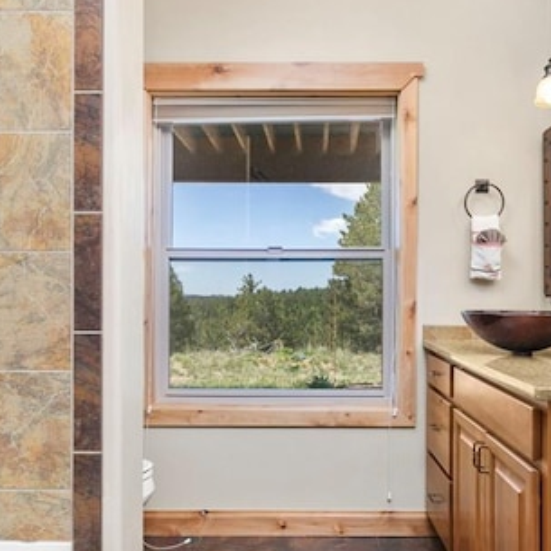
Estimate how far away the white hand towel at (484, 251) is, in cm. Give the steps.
Endpoints: (488, 214), (487, 281)
True span ≈ 31.5 cm
Apparent span = sqrt((488 - 487)^2 + (281 - 214)^2) = 67 px
Focal length ≈ 540 px
Depth = focal length * true span / apparent span = 540 * 31.5 / 67 = 253.9 cm
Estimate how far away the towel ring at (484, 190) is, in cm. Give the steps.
Endpoints: (463, 199), (506, 199)
True span ≈ 21.1 cm
Apparent span = 506 - 463 = 43 px
Depth = focal length * true span / apparent span = 540 * 21.1 / 43 = 265.0 cm
